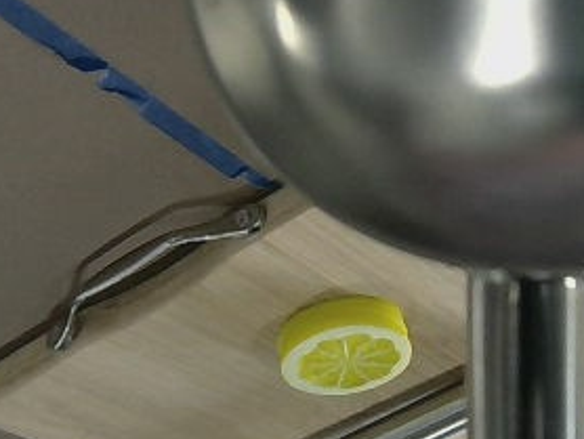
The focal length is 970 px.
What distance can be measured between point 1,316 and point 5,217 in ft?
0.219

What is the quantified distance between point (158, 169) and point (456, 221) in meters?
0.301

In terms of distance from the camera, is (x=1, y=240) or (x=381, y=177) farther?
(x=1, y=240)

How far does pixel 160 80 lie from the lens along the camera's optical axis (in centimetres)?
34.5

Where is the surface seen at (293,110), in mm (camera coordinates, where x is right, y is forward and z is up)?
(0, 89, 10)

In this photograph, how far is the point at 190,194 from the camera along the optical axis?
1.290 feet

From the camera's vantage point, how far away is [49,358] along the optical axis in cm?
44.4

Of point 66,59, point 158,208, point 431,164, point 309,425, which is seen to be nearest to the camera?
point 431,164

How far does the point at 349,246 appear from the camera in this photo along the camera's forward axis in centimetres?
40.3

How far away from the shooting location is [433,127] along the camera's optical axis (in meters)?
0.081

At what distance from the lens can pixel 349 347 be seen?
0.434 meters

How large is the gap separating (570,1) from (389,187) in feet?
0.077

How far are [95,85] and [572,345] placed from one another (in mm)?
271

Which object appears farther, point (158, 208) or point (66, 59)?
point (158, 208)

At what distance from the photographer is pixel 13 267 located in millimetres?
416

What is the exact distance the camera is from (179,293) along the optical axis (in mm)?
416

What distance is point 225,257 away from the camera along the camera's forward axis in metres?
0.400

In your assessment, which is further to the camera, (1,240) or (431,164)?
(1,240)

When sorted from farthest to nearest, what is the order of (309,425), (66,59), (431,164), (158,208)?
(309,425) → (158,208) → (66,59) → (431,164)

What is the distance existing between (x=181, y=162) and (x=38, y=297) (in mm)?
101

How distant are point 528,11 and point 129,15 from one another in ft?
0.857

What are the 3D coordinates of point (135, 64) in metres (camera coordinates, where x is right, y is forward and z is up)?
(-0.052, 0.338, 0.053)

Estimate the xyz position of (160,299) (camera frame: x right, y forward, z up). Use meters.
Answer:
(-0.054, 0.420, -0.033)
